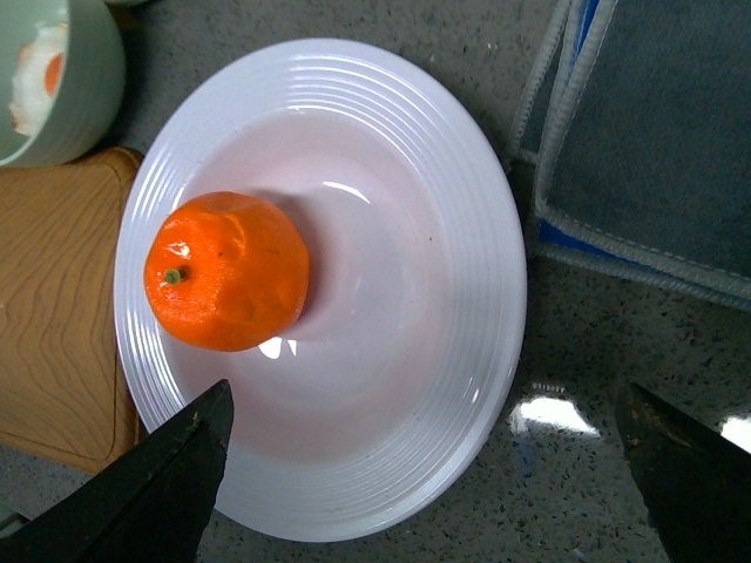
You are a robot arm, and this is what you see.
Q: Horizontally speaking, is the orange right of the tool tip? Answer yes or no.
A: no
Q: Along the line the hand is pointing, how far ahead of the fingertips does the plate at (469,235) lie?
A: about 82 mm
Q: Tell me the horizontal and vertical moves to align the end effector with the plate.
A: 26 mm right, 1 mm up
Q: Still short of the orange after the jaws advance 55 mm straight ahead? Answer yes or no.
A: yes
